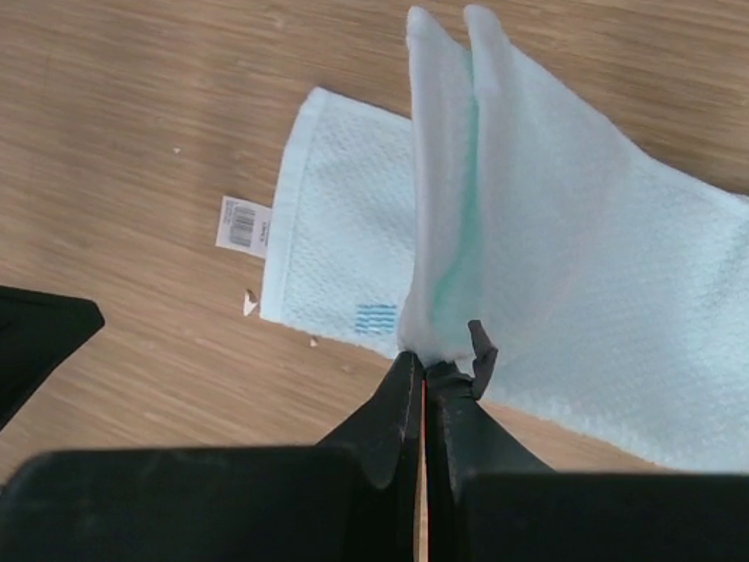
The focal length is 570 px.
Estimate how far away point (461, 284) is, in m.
0.159
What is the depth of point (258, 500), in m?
0.033
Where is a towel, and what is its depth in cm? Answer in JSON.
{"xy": [658, 307], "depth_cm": 25.0}
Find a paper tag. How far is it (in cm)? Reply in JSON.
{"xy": [242, 232], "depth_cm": 32.8}
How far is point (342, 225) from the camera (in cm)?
30.3
